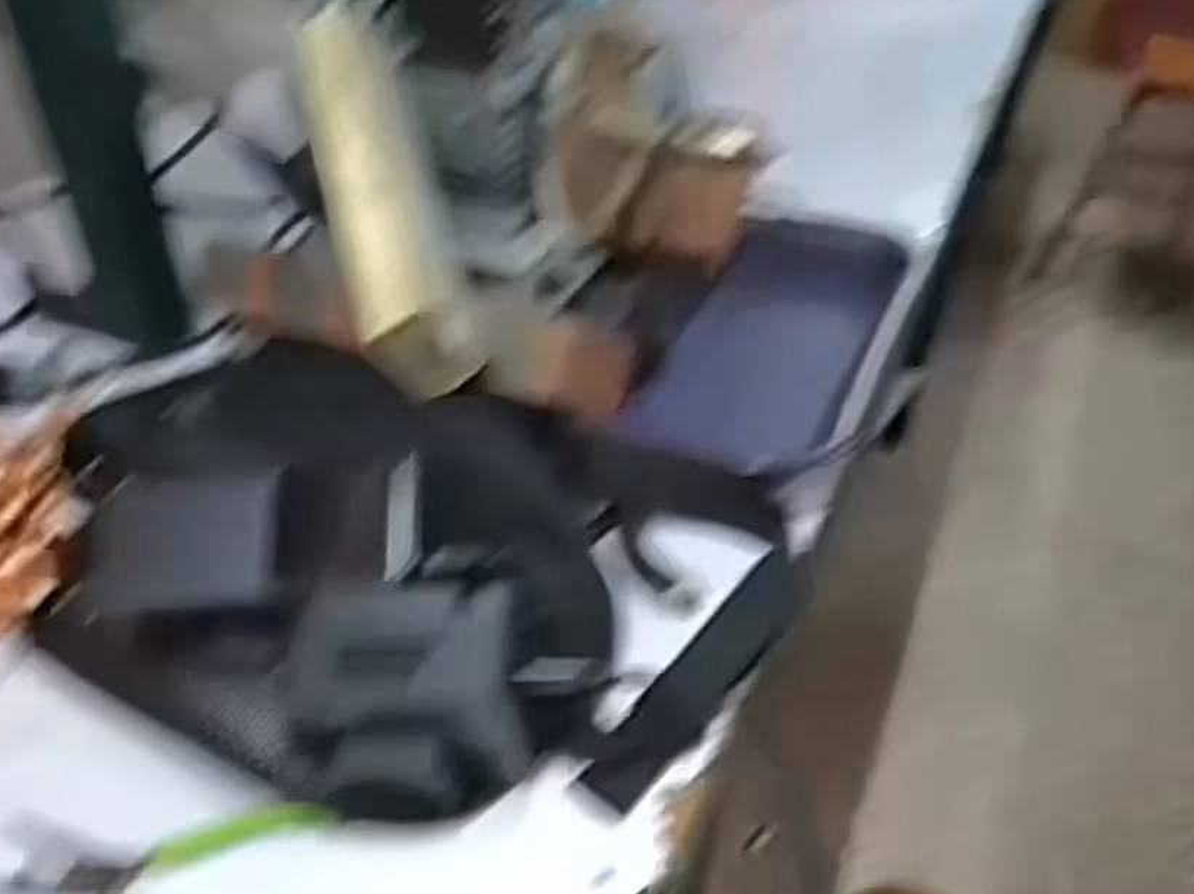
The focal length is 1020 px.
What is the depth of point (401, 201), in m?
0.449
